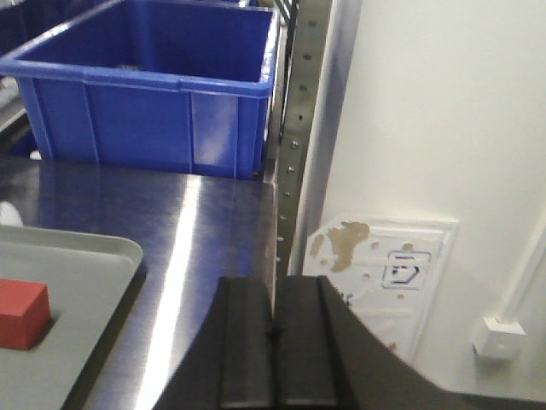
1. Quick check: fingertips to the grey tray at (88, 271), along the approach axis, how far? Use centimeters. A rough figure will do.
Something like 24 cm.
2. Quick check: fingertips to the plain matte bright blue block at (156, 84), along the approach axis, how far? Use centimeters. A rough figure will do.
Something like 43 cm.
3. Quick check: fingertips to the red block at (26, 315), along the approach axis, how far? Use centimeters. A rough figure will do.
Something like 15 cm.
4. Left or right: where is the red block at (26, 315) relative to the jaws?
Easy: left.
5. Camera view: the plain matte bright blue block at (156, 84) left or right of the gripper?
Left!
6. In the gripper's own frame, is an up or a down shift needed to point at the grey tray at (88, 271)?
It's down.
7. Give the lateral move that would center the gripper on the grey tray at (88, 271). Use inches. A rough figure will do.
Best guess: 7 in to the left.
